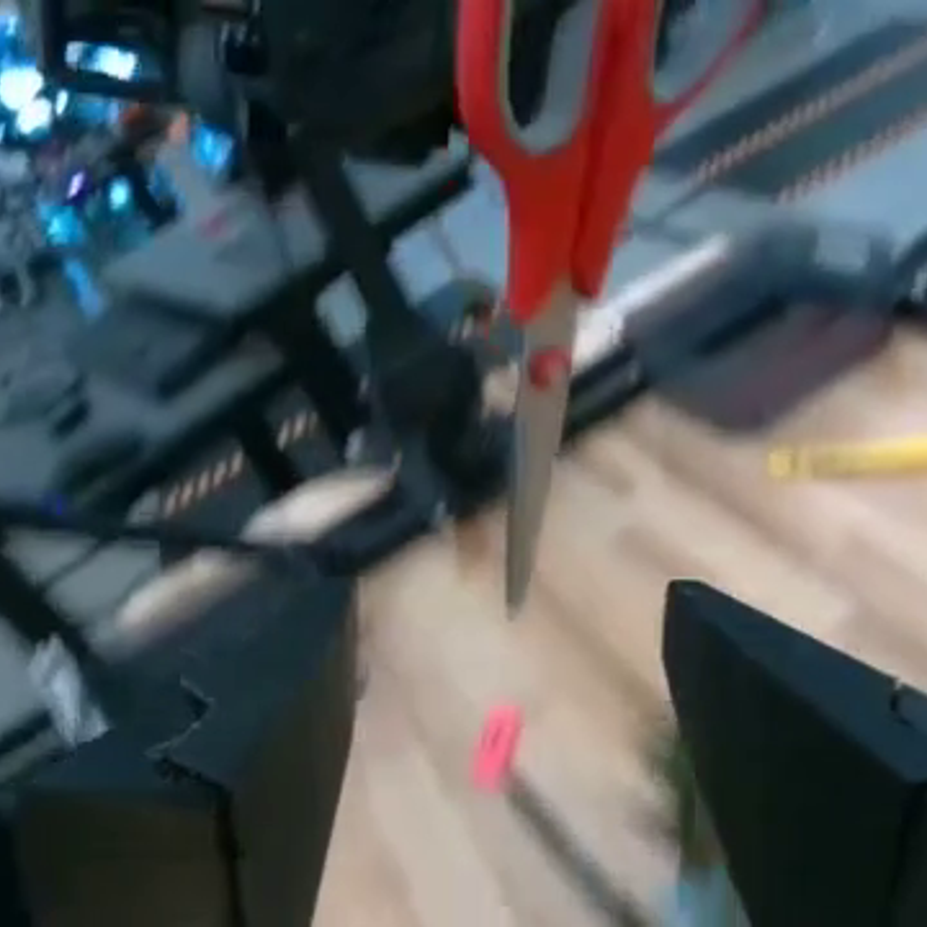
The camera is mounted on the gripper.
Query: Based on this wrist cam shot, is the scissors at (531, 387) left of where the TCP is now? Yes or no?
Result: No
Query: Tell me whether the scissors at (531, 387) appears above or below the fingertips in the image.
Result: Above
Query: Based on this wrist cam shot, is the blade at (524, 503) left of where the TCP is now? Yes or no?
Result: No
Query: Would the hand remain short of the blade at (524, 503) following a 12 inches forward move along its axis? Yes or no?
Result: No
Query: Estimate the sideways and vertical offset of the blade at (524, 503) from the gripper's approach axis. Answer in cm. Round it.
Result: right: 1, then down: 4
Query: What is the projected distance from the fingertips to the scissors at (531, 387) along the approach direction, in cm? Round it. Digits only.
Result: 11
